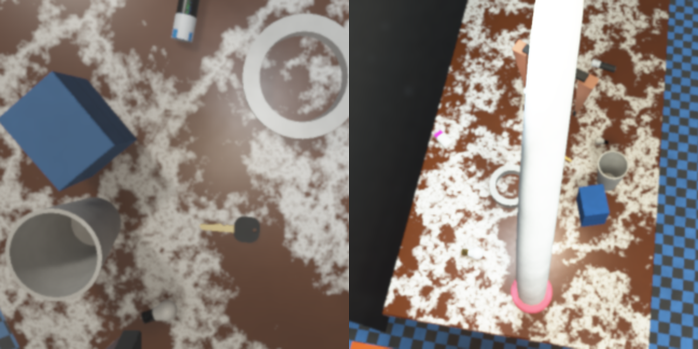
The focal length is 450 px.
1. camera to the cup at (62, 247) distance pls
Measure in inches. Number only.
16.2
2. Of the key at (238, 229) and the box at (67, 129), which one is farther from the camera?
key
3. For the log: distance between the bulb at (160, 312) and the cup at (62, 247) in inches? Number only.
4.2
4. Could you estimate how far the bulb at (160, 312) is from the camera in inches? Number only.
16.7
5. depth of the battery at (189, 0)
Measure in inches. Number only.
15.1
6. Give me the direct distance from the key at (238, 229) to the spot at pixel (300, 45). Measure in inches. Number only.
7.0
